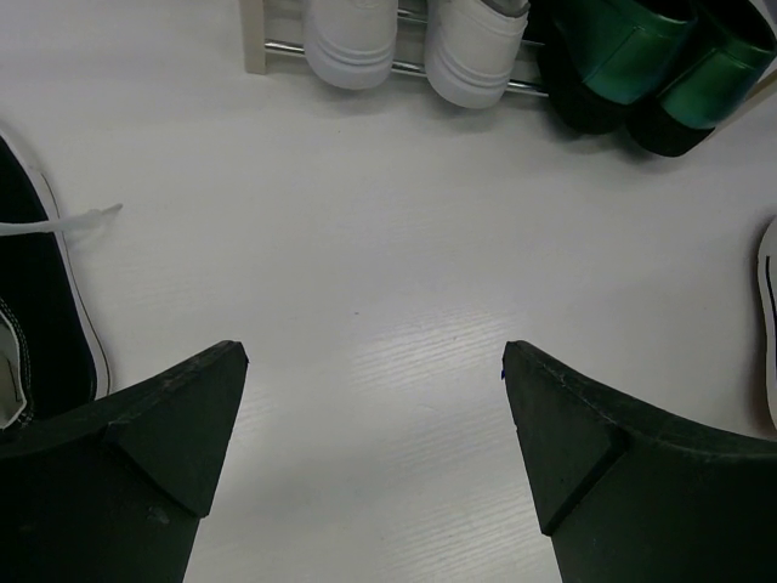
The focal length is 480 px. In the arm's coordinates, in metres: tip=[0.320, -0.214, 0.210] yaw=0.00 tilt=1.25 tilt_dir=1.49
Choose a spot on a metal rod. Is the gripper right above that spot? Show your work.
Metal rod: at (276, 47)
Where the gripper would land: (318, 416)
Offset right in the image: about -0.050 m
Offset up in the image: about 0.278 m
Image right, in the arm's axes = (cos(yaw), sin(yaw)) = (cos(0.00), sin(0.00)) = (1.000, 0.000)
Image up, in the arm's axes = (-sin(yaw), cos(yaw)) = (0.000, 1.000)
Move = offset right * image right + offset up * image up = -0.050 * (1.000, 0.000) + 0.278 * (0.000, 1.000) = (-0.050, 0.278) m
Target = tip + move = (0.320, -0.214) + (-0.050, 0.278) = (0.270, 0.064) m
Distance to move = sqrt((-0.050)^2 + 0.278^2) = 0.282 m
Lined up (within 0.02 m)? 0.282 >= 0.02, so no
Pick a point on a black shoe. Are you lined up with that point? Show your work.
Black shoe: at (52, 357)
Where the gripper would land: (318, 416)
Offset right in the image: about -0.151 m
Offset up in the image: about 0.024 m
Image right, in the arm's axes = (cos(yaw), sin(yaw)) = (cos(0.00), sin(0.00)) = (1.000, 0.000)
Image up, in the arm's axes = (-sin(yaw), cos(yaw)) = (0.000, 1.000)
Move = offset right * image right + offset up * image up = -0.151 * (1.000, 0.000) + 0.024 * (0.000, 1.000) = (-0.151, 0.024) m
Target = tip + move = (0.320, -0.214) + (-0.151, 0.024) = (0.169, -0.190) m
Distance to move = sqrt((-0.151)^2 + 0.024^2) = 0.153 m
Lined up (within 0.02 m)? 0.153 >= 0.02, so no
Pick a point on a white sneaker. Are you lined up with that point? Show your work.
White sneaker: at (474, 35)
Where the gripper would land: (318, 416)
Offset right in the image: about 0.091 m
Offset up in the image: about 0.258 m
Image right, in the arm's axes = (cos(yaw), sin(yaw)) = (cos(0.00), sin(0.00)) = (1.000, 0.000)
Image up, in the arm's axes = (-sin(yaw), cos(yaw)) = (0.000, 1.000)
Move = offset right * image right + offset up * image up = 0.091 * (1.000, 0.000) + 0.258 * (0.000, 1.000) = (0.091, 0.258) m
Target = tip + move = (0.320, -0.214) + (0.091, 0.258) = (0.411, 0.044) m
Distance to move = sqrt(0.091^2 + 0.258^2) = 0.274 m
Lined up (within 0.02 m)? 0.274 >= 0.02, so no
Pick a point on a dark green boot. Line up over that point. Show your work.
Dark green boot: at (730, 49)
Where the gripper would land: (318, 416)
Offset right in the image: about 0.278 m
Offset up in the image: about 0.253 m
Image right, in the arm's axes = (cos(yaw), sin(yaw)) = (cos(0.00), sin(0.00)) = (1.000, 0.000)
Image up, in the arm's axes = (-sin(yaw), cos(yaw)) = (0.000, 1.000)
Move = offset right * image right + offset up * image up = 0.278 * (1.000, 0.000) + 0.253 * (0.000, 1.000) = (0.278, 0.253) m
Target = tip + move = (0.320, -0.214) + (0.278, 0.253) = (0.598, 0.039) m
Distance to move = sqrt(0.278^2 + 0.253^2) = 0.376 m
Lined up before moving (within 0.02 m)? 0.376 >= 0.02, so no
